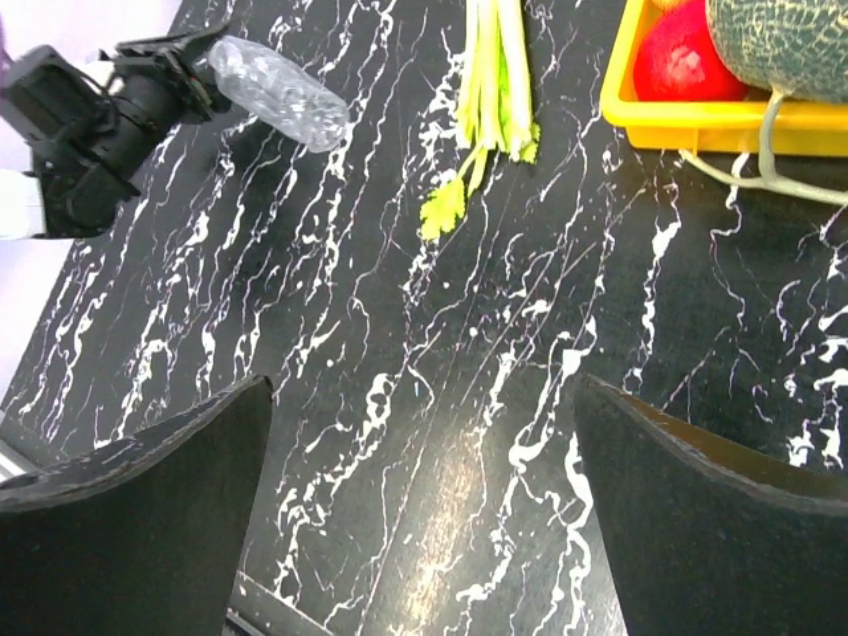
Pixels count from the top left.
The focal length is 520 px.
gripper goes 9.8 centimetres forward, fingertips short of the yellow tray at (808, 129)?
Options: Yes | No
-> Yes
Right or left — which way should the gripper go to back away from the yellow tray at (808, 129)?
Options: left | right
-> left
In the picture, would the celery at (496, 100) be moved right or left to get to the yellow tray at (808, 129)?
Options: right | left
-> right
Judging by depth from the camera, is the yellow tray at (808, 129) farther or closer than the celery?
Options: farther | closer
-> closer
